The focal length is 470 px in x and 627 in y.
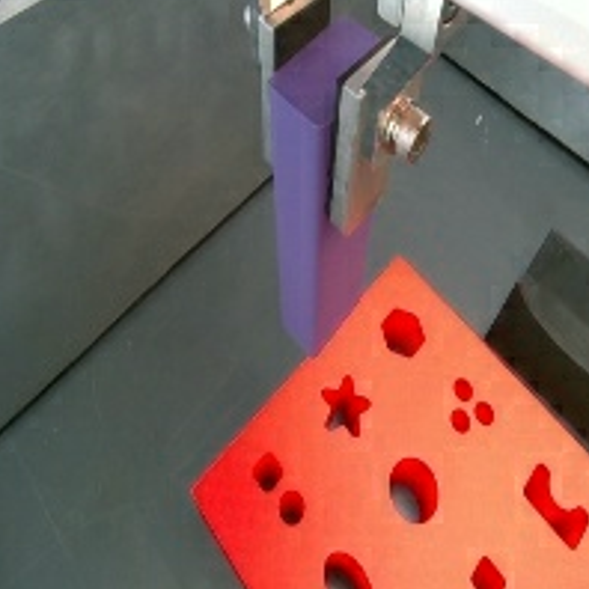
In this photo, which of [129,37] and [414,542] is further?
[129,37]

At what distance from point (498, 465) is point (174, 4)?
0.40 metres

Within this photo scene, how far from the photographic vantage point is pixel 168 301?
44.9 cm

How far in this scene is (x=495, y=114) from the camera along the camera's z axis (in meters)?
0.57

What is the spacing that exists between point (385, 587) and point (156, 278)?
0.28m

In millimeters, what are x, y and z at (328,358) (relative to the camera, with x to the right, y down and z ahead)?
(27, 38, 375)

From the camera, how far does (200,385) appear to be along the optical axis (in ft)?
1.36

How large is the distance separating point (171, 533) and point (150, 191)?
22.6 centimetres

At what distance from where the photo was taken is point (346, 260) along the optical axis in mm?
178

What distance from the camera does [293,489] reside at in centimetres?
33.3

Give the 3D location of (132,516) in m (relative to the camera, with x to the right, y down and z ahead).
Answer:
(-0.128, 0.131, 0.370)

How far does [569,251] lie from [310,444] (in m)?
0.29

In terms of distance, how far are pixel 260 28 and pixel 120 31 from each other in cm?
32.9

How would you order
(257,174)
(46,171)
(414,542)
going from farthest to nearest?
(257,174), (46,171), (414,542)

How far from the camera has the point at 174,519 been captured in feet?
1.22

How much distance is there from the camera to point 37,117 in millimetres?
370

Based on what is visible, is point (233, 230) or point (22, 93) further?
point (233, 230)

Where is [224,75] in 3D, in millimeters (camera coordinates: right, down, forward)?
(-70, -164, 458)

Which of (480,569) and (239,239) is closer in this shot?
(480,569)

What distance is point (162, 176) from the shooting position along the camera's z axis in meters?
0.44

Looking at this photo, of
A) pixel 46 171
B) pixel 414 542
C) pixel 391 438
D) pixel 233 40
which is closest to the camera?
pixel 414 542

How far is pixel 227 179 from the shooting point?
482mm

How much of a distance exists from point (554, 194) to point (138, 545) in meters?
0.49
